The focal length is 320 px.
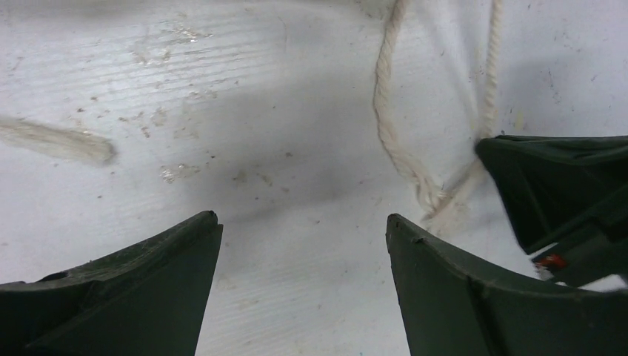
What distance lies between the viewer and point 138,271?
81 millimetres

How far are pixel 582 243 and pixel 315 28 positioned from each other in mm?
179

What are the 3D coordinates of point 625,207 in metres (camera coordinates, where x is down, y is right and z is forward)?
(0.011, 0.135, 0.136)

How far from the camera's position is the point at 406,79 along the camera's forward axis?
20.7 centimetres

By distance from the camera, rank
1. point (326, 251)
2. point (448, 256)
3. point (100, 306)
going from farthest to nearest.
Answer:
point (326, 251), point (448, 256), point (100, 306)

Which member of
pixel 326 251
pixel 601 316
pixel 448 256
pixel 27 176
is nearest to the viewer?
pixel 601 316

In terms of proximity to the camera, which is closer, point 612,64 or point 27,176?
point 27,176

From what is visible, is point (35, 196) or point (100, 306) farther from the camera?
point (35, 196)

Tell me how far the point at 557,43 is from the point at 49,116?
32.6cm

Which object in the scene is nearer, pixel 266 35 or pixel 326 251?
pixel 266 35

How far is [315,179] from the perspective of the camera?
0.209m

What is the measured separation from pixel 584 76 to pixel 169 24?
292 mm

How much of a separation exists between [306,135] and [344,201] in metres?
0.052

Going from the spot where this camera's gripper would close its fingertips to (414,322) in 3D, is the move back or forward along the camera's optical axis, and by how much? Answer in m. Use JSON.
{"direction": "back", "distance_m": 0.043}

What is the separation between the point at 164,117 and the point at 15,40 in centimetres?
7.3

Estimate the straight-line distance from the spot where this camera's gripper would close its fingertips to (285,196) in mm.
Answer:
59

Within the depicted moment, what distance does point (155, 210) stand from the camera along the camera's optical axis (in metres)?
0.189

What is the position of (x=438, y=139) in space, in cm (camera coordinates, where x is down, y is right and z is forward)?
(-3.0, 8.8, 22.4)

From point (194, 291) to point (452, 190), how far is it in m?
0.193

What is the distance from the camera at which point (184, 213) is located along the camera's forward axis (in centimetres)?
19.4

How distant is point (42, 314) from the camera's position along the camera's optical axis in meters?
0.053

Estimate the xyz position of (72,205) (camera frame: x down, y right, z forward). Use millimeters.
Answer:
(13, -134, 177)

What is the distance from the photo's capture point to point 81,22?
0.157 meters

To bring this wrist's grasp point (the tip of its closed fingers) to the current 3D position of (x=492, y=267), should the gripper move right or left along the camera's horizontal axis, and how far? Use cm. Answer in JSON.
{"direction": "right", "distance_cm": 5.3}

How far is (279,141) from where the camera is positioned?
0.646ft

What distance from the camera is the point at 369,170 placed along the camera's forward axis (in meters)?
0.217

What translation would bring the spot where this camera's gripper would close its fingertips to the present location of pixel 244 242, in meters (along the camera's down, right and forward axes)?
(0.022, -0.039, 0.059)
